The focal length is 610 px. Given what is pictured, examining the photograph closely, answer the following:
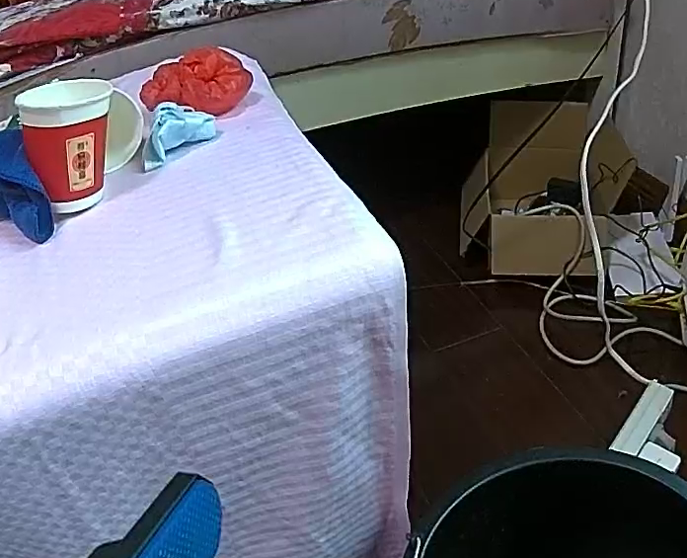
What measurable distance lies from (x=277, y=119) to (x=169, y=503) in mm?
424

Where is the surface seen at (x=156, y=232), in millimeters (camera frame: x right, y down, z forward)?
(-120, -29, 373)

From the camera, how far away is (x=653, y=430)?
636 millimetres

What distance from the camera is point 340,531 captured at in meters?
0.416

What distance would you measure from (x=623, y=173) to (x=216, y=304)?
2.668 ft

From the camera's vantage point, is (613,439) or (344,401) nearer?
(344,401)

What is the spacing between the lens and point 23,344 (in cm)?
30.6

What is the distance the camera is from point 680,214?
98.7 centimetres

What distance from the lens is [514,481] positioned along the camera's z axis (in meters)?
0.431

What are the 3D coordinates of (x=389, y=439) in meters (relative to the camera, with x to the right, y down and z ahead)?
(0.028, 0.104, 0.385)

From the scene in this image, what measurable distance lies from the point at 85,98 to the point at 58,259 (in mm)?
109

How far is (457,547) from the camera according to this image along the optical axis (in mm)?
435

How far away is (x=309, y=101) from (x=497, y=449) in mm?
567

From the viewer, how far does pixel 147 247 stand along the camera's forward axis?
36.1 cm

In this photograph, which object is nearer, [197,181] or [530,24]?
[197,181]

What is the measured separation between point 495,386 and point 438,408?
0.087 meters

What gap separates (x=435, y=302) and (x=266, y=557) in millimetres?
624

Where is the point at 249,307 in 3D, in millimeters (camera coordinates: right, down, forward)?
(-48, 14, 308)

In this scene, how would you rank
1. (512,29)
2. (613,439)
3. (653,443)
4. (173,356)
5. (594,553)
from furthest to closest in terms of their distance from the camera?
(512,29), (613,439), (653,443), (594,553), (173,356)

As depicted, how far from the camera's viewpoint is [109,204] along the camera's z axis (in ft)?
1.371

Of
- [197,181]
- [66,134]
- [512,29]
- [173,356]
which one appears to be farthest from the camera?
[512,29]

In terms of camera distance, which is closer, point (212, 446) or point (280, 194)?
point (212, 446)

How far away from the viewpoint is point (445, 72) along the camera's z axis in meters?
0.945
